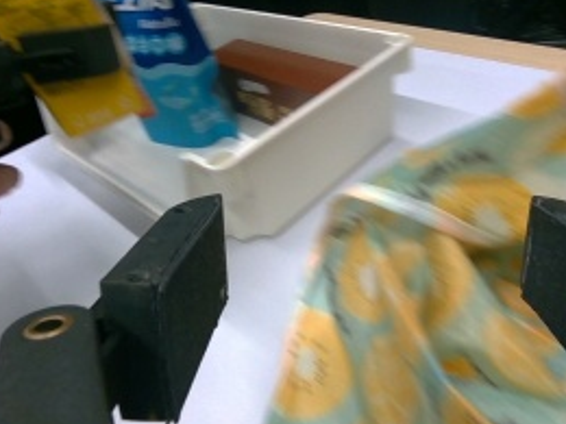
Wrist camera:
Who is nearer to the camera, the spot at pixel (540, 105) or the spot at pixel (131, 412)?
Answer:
The spot at pixel (131, 412).
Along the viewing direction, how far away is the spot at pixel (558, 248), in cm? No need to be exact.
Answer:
8 centimeters.
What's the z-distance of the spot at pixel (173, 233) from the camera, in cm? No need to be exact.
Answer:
8 centimeters.
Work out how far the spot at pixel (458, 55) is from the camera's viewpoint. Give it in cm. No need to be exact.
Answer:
48 centimeters.
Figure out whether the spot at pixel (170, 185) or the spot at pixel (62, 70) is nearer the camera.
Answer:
The spot at pixel (62, 70).
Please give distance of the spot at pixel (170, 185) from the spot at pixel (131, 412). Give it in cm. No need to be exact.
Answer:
34 centimeters.
